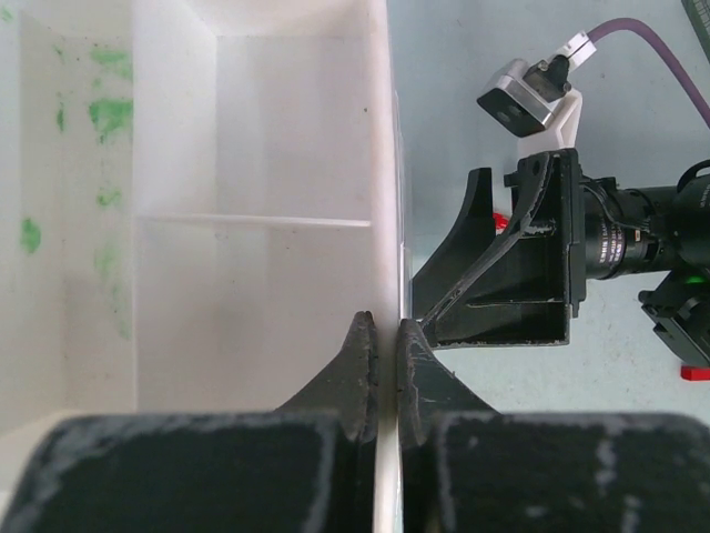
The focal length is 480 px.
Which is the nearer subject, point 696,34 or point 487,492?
point 487,492

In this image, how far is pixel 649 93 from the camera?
42.7 cm

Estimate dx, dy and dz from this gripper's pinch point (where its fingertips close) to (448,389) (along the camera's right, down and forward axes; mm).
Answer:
(4, 4, -63)

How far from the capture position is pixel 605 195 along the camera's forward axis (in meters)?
0.268

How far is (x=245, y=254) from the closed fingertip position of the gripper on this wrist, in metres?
0.098

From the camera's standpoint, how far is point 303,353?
211mm

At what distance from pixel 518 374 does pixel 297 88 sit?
31.1 centimetres

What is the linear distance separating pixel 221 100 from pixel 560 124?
18.5 centimetres

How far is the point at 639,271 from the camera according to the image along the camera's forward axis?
0.281 m

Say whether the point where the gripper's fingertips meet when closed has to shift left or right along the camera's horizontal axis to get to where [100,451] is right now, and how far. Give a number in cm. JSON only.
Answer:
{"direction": "left", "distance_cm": 3.0}

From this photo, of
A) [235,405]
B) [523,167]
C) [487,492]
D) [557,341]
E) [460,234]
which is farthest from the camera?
[460,234]

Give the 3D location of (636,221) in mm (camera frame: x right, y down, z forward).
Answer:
(165, -26, 264)

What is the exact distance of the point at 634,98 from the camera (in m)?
0.425

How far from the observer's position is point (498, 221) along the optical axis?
1.300 feet

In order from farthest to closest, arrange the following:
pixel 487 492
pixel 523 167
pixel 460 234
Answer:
pixel 460 234 > pixel 523 167 > pixel 487 492

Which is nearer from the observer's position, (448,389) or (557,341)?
(448,389)

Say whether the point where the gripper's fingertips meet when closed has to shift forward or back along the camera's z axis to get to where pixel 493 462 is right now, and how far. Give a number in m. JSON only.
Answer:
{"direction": "back", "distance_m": 0.118}

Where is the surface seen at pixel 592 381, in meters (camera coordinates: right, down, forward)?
(0.220, 0.106, 0.419)

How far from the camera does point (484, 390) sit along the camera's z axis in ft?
1.335

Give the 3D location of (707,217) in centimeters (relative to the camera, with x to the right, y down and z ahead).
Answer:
(18.7, -2.6, 23.5)

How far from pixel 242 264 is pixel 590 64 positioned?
1.252 feet

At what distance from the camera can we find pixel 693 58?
17.04 inches

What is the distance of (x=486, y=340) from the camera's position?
0.258 m

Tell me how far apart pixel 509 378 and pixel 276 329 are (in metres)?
0.268

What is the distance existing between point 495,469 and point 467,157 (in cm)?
40.1

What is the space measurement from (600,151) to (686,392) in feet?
0.812
